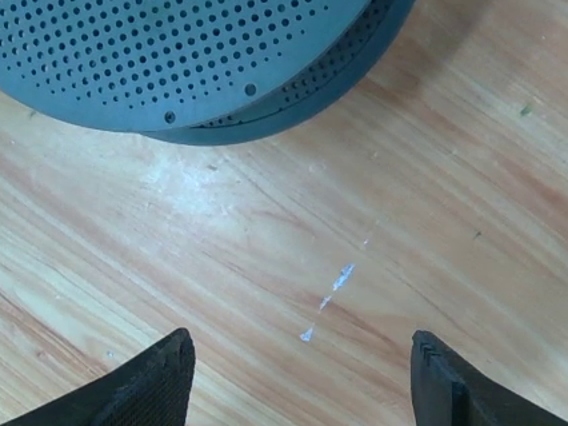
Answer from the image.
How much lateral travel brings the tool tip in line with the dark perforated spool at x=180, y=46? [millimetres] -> left by 44 millimetres
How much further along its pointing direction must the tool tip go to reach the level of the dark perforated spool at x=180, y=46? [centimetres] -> 10.1 centimetres
